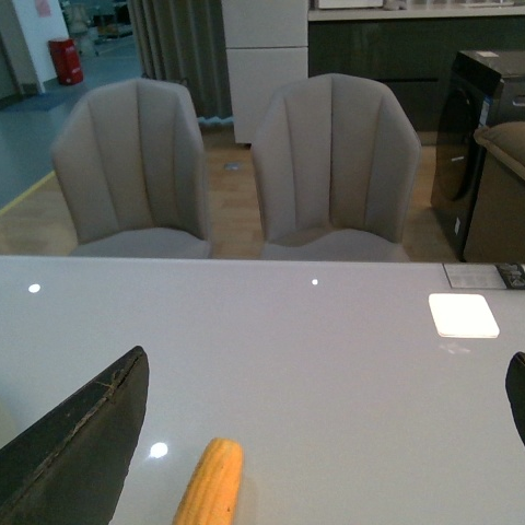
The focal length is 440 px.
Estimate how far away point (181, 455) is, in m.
0.457
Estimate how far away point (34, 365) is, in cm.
58.4
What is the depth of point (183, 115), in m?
1.160
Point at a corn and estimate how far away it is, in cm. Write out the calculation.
Location: (211, 482)
Edge pixels: (191, 479), (239, 490)
Apparent span = sqrt((239 - 191)**2 + (490 - 479)**2) = 49 px
Real span ~ 4.4 cm
Distance = focal length * real span / apparent span = 440 * 4.4 / 49 = 39.5 cm
